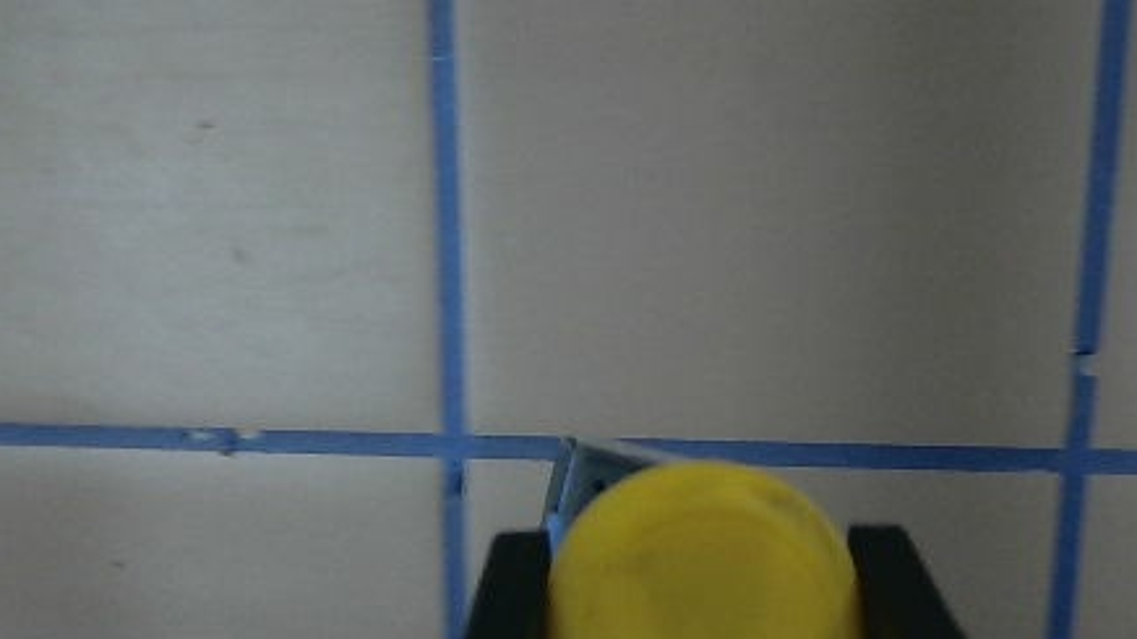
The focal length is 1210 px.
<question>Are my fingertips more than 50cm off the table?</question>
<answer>Nope</answer>
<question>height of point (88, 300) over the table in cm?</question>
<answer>0.0cm</answer>
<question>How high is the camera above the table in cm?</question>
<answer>44.2cm</answer>
